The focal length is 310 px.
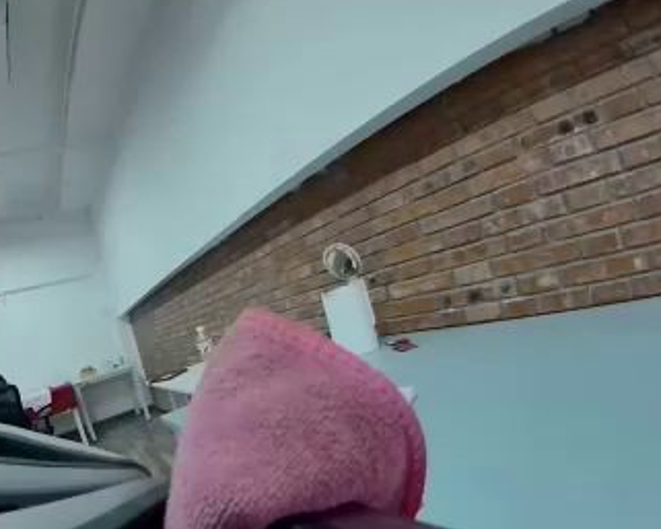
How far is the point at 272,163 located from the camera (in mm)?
1239

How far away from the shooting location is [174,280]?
228.5 centimetres

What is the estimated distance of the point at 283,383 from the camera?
0.287 feet

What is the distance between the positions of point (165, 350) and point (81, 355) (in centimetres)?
153.3

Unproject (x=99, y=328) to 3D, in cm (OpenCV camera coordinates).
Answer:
(-291.8, 74.8, 319.6)

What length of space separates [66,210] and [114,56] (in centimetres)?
263.1

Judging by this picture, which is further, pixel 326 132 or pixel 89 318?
pixel 89 318

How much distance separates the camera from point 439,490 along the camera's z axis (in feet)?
0.889

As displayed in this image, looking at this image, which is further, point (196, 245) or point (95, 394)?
point (95, 394)

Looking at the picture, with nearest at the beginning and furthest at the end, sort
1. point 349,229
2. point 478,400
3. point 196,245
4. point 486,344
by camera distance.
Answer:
point 478,400
point 486,344
point 349,229
point 196,245

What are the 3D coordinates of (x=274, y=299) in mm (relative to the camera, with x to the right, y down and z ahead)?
(-268, 170, 1538)

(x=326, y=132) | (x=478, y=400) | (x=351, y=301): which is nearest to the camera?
(x=478, y=400)

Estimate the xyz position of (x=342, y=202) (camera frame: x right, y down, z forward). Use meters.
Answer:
(0.049, -0.230, 1.231)

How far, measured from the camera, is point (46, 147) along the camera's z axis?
215.3 centimetres

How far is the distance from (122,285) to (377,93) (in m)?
3.157

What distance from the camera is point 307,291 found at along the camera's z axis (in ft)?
4.558

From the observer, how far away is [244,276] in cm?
167.1

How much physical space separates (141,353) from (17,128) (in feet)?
9.455

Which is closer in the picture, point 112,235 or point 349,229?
point 349,229

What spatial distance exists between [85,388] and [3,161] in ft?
9.285

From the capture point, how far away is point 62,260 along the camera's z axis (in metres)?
3.081

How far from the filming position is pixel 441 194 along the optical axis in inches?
39.51

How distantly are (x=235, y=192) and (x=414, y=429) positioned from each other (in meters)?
1.445
